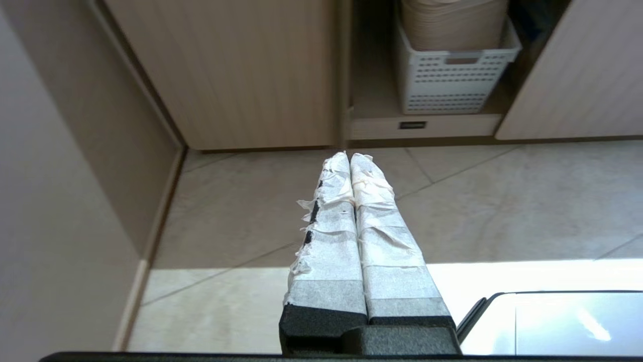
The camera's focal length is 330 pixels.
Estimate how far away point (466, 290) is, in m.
0.71
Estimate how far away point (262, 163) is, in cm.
93.9
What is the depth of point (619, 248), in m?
0.74
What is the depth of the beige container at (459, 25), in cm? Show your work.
Actual size: about 22.6 cm
Endpoints: (402, 25), (502, 25)
Size in the image = 502 - 402 = 100 px
Distance from the camera = focal length * actual size / size in the image = 330 * 22.6 / 100 = 74.6 cm
